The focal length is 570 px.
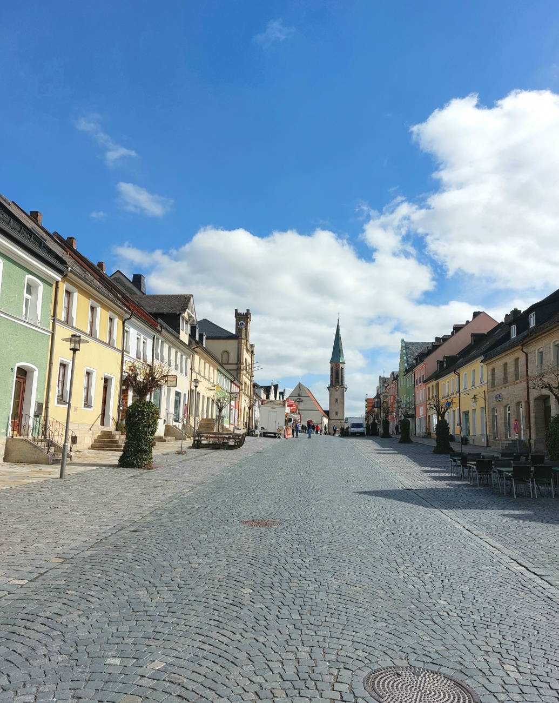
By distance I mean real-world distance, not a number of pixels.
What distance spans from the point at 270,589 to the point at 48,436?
16.7 meters

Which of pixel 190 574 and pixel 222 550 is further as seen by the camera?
pixel 222 550

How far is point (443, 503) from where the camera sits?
42.9ft

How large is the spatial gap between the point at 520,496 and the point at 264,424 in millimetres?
42542

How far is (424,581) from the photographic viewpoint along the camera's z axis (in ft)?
21.2

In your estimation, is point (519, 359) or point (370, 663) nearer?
point (370, 663)

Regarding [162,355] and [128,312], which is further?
[162,355]

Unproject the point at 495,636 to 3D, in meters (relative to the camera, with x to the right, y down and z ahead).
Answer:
(1.82, 2.40, 4.83)

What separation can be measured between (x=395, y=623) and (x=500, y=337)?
39.5m

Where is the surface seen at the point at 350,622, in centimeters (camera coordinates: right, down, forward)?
(63, 239, 506)

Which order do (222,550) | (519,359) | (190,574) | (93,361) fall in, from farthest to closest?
(519,359)
(93,361)
(222,550)
(190,574)

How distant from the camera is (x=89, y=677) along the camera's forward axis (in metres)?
3.86

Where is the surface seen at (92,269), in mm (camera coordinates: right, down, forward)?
(-9822, -4288, 30016)

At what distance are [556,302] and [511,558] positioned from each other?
29.6 meters

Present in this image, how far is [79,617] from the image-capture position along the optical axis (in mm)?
5078

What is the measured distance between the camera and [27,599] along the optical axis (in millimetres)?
5621

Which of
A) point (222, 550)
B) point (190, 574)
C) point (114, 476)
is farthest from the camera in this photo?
point (114, 476)

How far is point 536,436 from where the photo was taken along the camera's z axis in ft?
106

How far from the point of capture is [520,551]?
324 inches

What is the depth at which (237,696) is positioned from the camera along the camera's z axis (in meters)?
3.65

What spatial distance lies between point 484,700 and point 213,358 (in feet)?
174

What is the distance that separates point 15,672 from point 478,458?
56.4ft

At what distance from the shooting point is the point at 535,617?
5371mm
